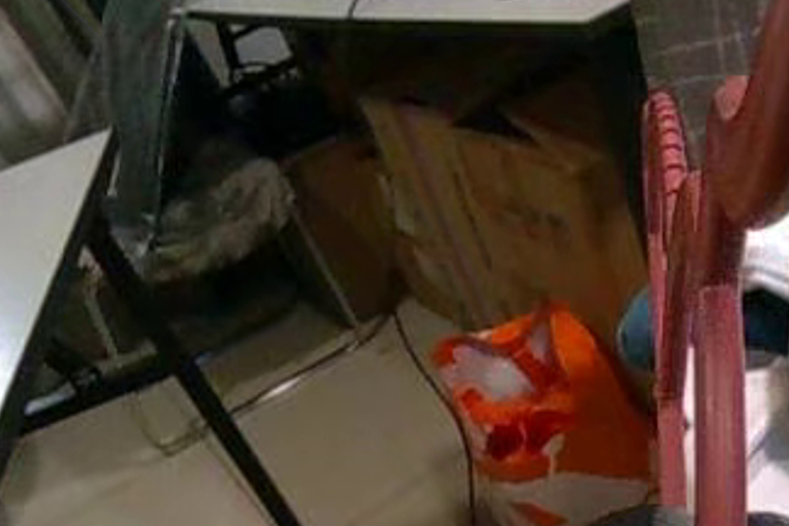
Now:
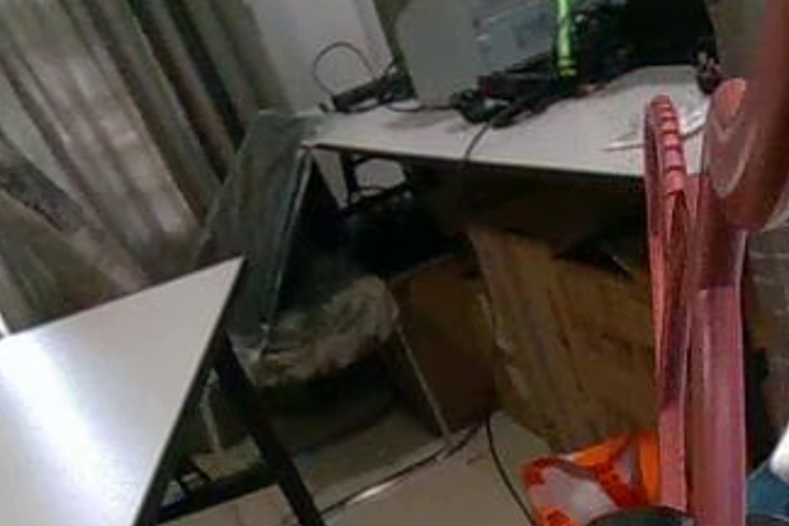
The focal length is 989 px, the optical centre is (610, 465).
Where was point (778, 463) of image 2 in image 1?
hidden
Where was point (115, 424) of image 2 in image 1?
out of view
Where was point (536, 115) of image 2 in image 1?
out of view
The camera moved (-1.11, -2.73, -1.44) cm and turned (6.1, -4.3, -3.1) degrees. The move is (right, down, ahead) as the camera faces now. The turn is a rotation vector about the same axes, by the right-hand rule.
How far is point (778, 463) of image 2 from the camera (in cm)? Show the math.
Same point in image 1: hidden, so can't triangulate
Depth by eye ≈ 32.7 cm
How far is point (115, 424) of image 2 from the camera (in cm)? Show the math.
Same point in image 1: out of view, so can't triangulate
Depth by eye ≈ 74.8 cm
